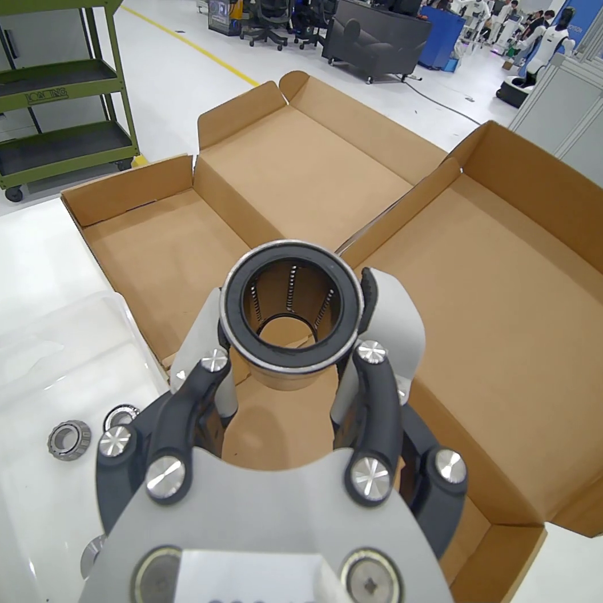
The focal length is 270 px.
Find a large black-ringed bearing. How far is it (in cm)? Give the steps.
Location: (288, 361)
Edges: (221, 293), (359, 321)
Span in pixels = sqrt((359 - 221)^2 + (321 - 293)^2) = 141 px
True span: about 5.1 cm
Depth = focal length * true span / span in pixels = 270 * 5.1 / 141 = 9.8 cm
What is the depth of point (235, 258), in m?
0.422
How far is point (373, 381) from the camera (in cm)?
7.7
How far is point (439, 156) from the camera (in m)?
0.379
